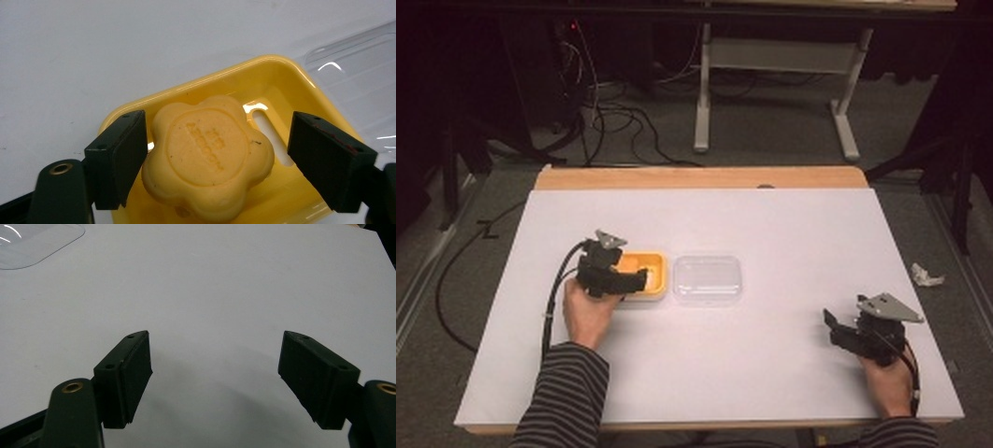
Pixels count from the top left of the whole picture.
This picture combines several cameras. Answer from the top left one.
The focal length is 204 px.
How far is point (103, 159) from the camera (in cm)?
6.3
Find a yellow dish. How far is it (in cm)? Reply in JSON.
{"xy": [281, 84], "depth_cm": 13.6}
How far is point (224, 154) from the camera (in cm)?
9.2
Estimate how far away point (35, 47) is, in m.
0.184
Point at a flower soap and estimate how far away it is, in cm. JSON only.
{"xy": [208, 163], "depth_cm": 9.0}
